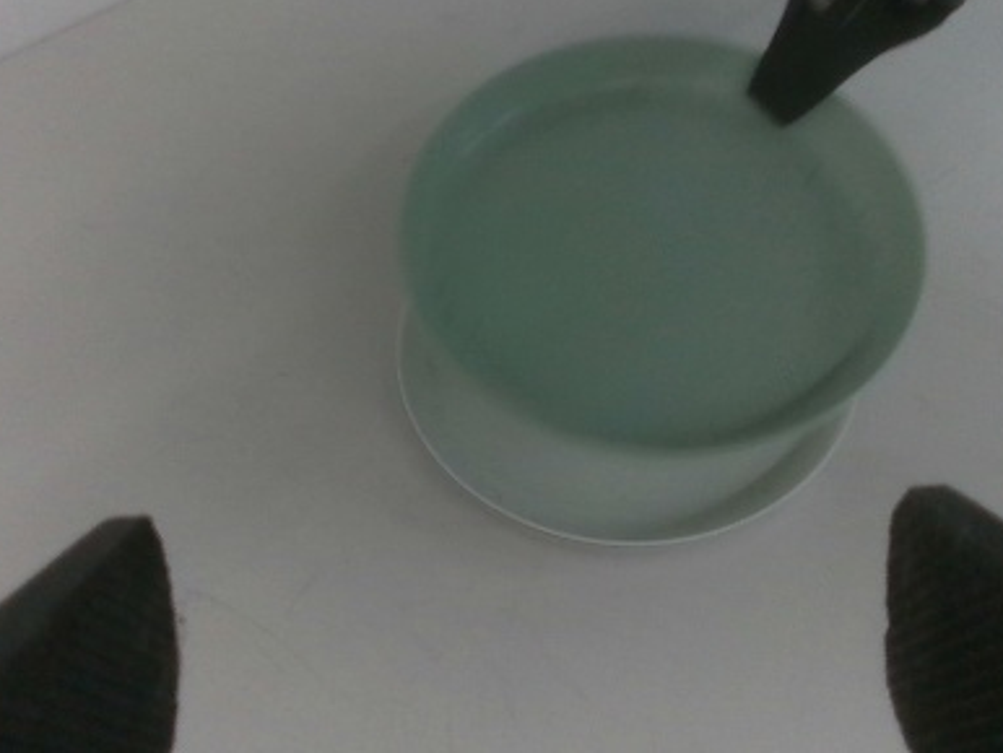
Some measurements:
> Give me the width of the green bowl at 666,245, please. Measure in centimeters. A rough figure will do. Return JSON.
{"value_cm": 18}
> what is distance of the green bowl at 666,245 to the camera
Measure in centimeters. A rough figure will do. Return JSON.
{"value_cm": 45}
